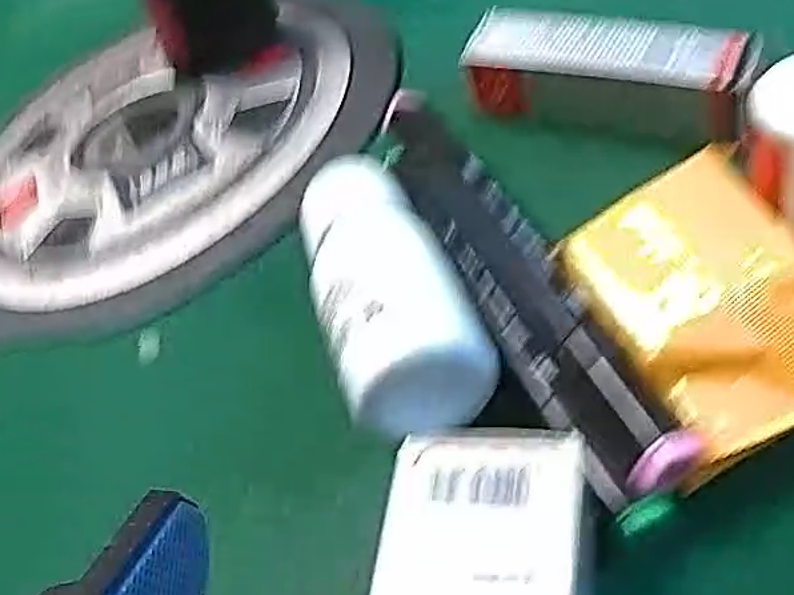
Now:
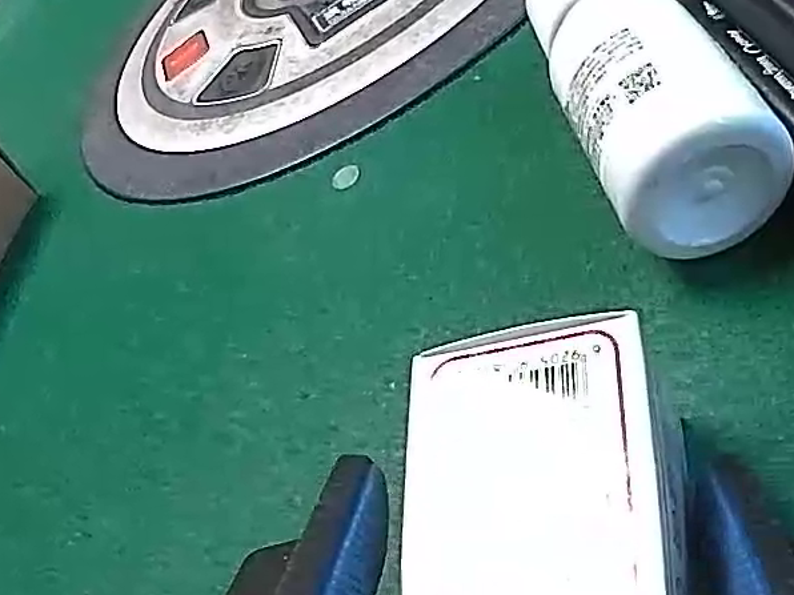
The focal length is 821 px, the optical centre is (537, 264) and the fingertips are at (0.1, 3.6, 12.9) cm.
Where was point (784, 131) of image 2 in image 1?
[490, 346]
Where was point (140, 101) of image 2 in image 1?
out of view
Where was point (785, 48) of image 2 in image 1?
[503, 270]
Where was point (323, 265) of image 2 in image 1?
[124, 434]
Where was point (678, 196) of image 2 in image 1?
[399, 401]
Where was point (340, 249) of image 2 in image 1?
[140, 420]
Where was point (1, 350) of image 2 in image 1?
out of view
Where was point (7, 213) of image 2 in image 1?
out of view
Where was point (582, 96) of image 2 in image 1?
[331, 313]
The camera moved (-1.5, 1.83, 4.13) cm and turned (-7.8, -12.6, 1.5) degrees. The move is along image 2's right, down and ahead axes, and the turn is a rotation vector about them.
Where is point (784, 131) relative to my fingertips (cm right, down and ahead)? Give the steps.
In image 1: (490, 346)
Lens distortion: too large to triangulate
Estimated depth ≈ 14.0 cm
Right of the camera ≈ 4.4 cm
Down from the camera ≈ -2.4 cm
From the fingertips = (right, down, depth) − fingertips = (4.4, -2.4, 14.0) − (0.1, 3.6, 12.9) = (4.3, -6.0, 1.1) cm
Would closing now pinch that exact spot? no
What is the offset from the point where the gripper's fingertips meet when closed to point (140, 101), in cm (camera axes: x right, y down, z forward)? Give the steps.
In image 1: out of view, so can't triangulate
Estimated depth ≈ 28.6 cm
Right of the camera ≈ -15.4 cm
Down from the camera ≈ -6.3 cm
From the fingertips = (right, down, depth) − fingertips = (-15.4, -6.3, 28.6) − (0.1, 3.6, 12.9) = (-15.5, -9.9, 15.7) cm
Would closing now pinch that exact spot? no
